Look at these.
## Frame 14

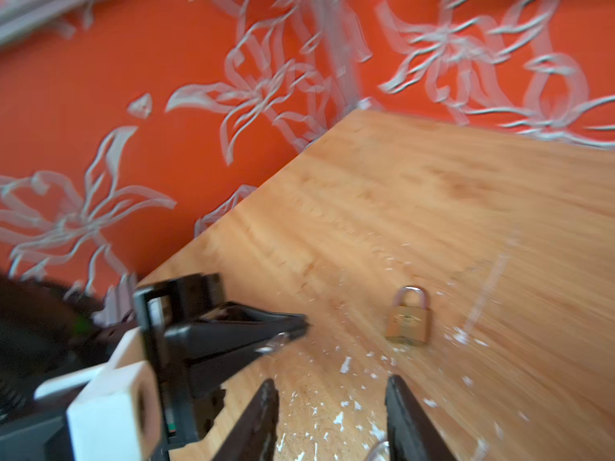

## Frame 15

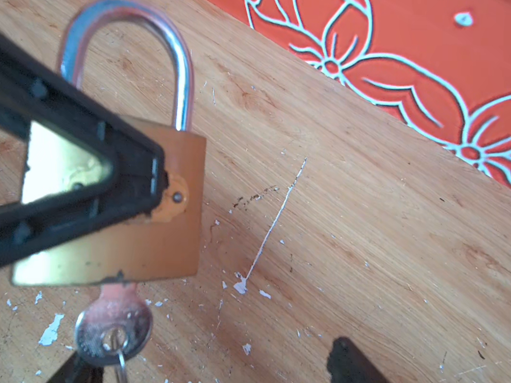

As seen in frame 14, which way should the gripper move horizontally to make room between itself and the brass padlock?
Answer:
Left
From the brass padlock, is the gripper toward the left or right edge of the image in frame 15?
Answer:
Right
